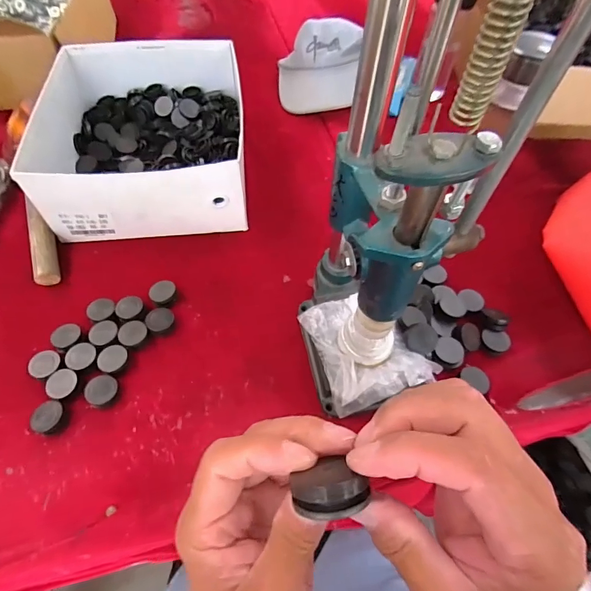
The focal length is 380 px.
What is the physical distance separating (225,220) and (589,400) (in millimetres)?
483

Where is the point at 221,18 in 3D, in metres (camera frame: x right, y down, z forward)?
(-0.174, -0.645, 0.898)

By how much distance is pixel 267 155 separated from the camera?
62.4cm

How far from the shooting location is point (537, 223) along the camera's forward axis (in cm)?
53.3

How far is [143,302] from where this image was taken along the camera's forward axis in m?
0.468

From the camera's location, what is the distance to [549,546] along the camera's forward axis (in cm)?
13.4

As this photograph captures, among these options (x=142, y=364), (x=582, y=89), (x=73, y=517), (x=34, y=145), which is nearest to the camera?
(x=73, y=517)

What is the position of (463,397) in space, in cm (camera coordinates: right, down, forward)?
(6.9, 4.2, 15.7)

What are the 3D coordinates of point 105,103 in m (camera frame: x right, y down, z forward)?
(-0.318, -0.321, 0.638)

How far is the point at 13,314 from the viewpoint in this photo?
0.466 m

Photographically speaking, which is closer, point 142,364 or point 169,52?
point 142,364

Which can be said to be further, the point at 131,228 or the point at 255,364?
the point at 131,228

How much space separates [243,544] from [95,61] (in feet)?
2.322

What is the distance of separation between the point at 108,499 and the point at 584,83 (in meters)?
0.824

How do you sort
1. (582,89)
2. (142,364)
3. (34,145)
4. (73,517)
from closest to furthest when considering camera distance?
(73,517)
(142,364)
(34,145)
(582,89)

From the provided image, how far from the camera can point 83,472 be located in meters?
0.375

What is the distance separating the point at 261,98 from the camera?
0.746 metres

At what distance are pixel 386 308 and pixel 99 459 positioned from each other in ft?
1.061

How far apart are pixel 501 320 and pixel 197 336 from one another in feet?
1.191

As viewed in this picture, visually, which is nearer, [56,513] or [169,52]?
[56,513]

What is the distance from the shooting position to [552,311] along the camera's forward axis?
17.97 inches

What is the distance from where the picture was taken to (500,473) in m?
0.138

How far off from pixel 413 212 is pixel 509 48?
0.323 feet
